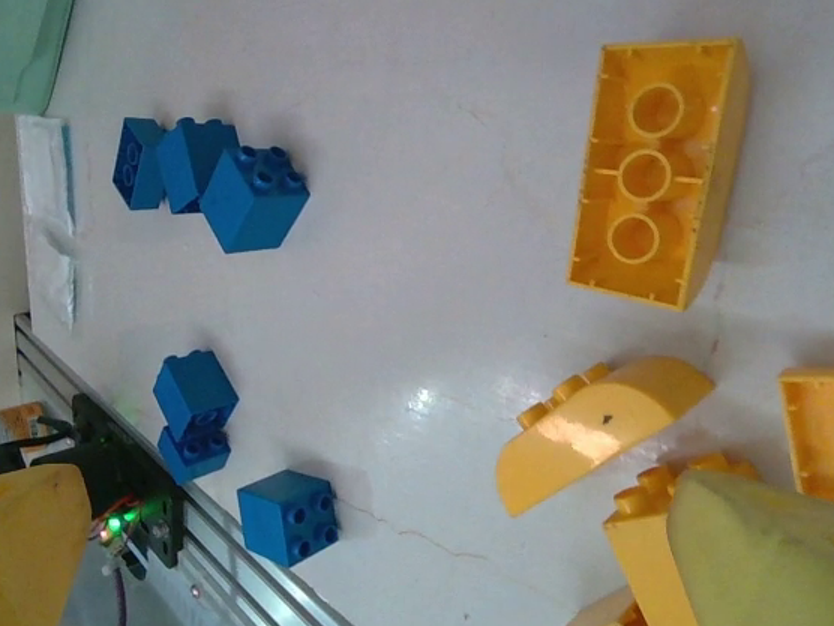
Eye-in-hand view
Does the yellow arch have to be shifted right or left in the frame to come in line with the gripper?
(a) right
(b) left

(b)

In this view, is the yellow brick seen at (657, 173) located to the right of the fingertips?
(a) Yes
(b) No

(a)

